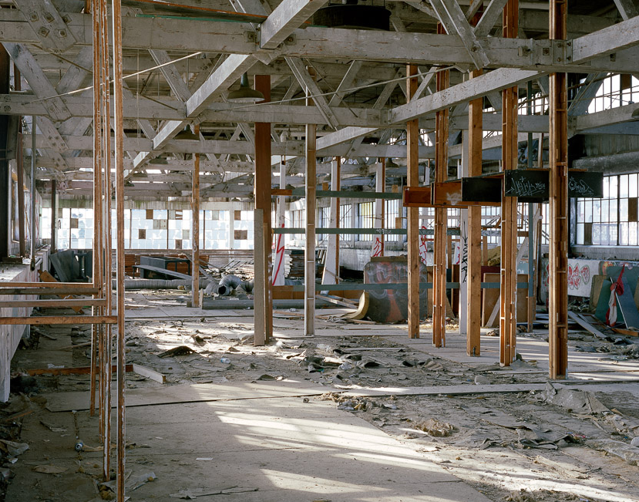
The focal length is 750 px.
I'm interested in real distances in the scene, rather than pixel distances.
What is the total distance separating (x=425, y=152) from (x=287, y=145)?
3.49 meters

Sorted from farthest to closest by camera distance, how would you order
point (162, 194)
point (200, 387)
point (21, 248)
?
point (162, 194) > point (21, 248) > point (200, 387)

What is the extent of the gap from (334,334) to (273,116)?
4271 millimetres

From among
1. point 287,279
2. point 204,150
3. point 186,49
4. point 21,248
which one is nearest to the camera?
point 186,49

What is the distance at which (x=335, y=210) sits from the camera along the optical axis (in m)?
23.1

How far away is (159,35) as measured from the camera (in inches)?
306

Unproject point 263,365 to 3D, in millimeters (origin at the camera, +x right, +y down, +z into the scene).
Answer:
(-841, 1713, 11186)

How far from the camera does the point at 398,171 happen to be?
1036 inches

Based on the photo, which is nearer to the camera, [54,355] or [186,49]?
[186,49]

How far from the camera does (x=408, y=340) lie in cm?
1378

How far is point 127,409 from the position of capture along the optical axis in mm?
8236

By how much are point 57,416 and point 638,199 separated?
17.3 meters

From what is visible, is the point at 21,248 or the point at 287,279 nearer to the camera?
the point at 21,248

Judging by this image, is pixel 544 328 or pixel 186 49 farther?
pixel 544 328

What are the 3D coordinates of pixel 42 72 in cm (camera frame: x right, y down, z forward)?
(-446, -286, 1198)

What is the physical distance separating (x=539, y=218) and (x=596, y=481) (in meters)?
11.2

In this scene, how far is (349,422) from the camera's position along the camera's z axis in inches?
304

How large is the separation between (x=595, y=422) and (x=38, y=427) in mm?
5638

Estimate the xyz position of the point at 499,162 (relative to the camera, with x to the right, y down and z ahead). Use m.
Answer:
(6.03, -2.98, 25.53)

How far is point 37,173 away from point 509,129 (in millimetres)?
20191

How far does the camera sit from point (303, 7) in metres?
6.58

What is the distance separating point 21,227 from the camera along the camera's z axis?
47.7 ft

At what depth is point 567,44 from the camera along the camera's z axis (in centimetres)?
930
